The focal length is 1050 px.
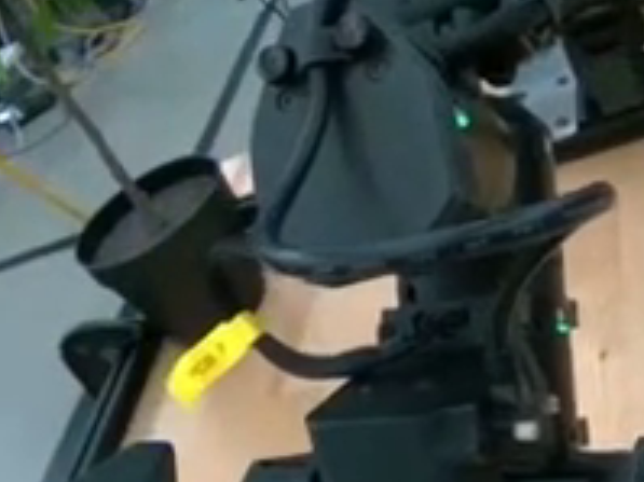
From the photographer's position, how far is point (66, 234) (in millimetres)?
3312

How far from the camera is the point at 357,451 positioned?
0.307 m

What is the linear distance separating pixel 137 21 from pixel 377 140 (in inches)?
181.69

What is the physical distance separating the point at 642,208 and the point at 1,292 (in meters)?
2.848

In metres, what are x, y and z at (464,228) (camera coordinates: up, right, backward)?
(0.003, 0.037, -0.278)

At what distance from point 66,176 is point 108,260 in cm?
310.0

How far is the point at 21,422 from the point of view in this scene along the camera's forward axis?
2.552 meters

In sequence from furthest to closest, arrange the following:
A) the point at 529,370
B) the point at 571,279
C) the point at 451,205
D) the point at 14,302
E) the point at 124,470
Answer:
the point at 14,302
the point at 571,279
the point at 529,370
the point at 451,205
the point at 124,470

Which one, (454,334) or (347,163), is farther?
(454,334)

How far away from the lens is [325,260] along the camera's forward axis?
0.918 ft

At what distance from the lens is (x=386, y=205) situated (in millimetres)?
282

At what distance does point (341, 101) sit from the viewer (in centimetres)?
29.3

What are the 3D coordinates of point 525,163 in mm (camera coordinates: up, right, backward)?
(24, 63, -328)

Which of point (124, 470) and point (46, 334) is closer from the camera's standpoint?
point (124, 470)

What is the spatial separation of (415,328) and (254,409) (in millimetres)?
365

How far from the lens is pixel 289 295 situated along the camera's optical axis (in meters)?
0.763

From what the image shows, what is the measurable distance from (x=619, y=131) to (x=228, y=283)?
285 mm

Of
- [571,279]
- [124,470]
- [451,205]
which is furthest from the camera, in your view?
[571,279]

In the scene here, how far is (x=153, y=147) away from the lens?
3502mm

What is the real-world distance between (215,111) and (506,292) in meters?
3.186

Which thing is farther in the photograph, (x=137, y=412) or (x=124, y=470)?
(x=137, y=412)

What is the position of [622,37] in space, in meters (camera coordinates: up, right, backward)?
(0.127, 0.189, -0.672)

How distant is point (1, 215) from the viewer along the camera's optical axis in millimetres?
3724
